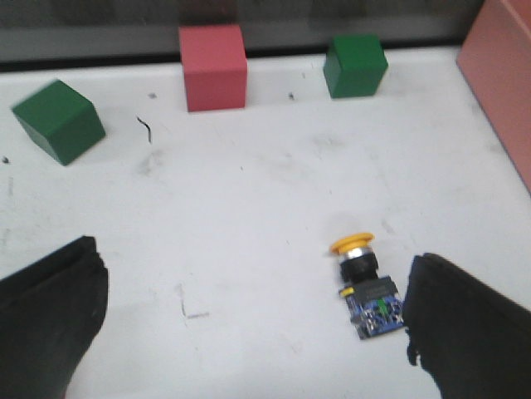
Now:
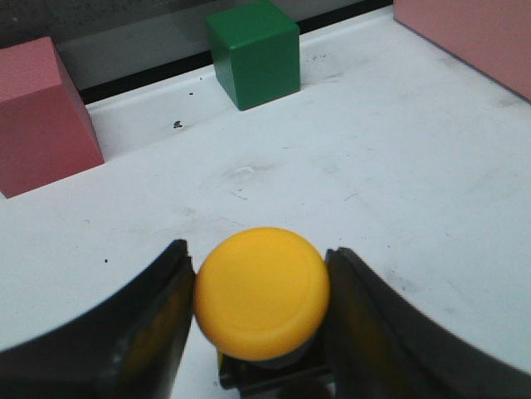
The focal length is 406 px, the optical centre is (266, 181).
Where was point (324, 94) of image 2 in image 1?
[387, 104]
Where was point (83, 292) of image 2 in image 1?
[230, 181]
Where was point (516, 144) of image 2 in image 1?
[485, 177]
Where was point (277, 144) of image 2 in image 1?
[348, 130]
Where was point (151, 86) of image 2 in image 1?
[279, 61]
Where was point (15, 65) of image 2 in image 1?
[219, 43]
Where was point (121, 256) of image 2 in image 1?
[250, 169]
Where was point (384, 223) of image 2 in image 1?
[391, 197]
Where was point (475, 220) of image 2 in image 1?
[439, 211]
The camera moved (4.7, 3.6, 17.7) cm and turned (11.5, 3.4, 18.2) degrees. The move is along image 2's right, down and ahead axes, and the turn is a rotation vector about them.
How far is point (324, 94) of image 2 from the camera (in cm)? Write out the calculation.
Match in image 1: (387, 104)
Lens distortion: small
Corrected for the turn = (387, 104) rotated by (-11.5, -3.4, -18.2) degrees = (343, 157)
Shift in y = 157 - 94 = 63 px
Pixels from centre = 157 - 181 = -24 px
Depth = (focal length · move down - pixels from centre · move ahead) / shift = (406 · 3.6 - (-24) · 17.7) / 63 = (1461.6 - (-424.8)) / 63 = 1886.4 / 63 = 29.9 cm
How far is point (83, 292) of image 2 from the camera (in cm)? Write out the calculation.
Match in image 1: (230, 181)
Lens distortion: small
Corrected for the turn = (230, 181) rotated by (-11.5, -3.4, -18.2) degrees = (220, 278)
Shift in x = 220 - 83 = 137 px
Pixels from centre = 220 - 266 = -46 px
Depth = (focal length · move right - pixels from centre · move ahead) / shift = (406 · 4.7 - (-46) · 17.7) / 137 = (1908.2 - (-814.2)) / 137 = 2722.4 / 137 = 19.9 cm
